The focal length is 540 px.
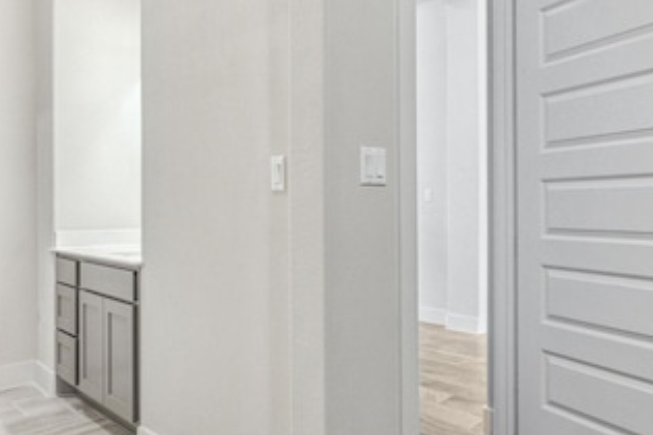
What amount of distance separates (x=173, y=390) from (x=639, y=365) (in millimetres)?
1714

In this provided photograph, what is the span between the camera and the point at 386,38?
1.60 m

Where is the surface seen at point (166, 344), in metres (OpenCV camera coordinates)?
(-0.63, 0.51, 2.23)

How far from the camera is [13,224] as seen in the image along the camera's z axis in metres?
3.40

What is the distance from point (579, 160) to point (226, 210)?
51.0 inches

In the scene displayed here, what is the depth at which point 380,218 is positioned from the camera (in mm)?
1576

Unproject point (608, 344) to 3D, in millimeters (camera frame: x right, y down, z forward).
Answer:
(1005, 451, 1881)

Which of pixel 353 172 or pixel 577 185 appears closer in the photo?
pixel 353 172

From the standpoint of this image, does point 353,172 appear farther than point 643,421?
No

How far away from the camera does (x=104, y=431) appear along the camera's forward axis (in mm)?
2704

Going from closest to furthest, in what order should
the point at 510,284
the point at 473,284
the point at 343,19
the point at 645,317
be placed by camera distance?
the point at 343,19
the point at 645,317
the point at 510,284
the point at 473,284

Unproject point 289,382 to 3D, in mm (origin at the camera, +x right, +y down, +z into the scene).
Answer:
(-107, 500, 1671)

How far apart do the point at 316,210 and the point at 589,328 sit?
47.3 inches

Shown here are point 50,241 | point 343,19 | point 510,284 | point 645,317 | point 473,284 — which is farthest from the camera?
point 473,284

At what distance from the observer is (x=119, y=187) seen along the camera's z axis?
3.54 m

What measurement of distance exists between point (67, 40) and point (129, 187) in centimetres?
94

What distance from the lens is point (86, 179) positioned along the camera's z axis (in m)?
3.38

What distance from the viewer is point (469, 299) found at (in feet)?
15.2

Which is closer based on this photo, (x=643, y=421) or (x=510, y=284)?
(x=643, y=421)

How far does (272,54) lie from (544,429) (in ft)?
5.79

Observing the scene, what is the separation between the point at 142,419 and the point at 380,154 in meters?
1.66

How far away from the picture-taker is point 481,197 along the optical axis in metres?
4.66

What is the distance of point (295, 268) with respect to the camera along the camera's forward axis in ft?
4.90
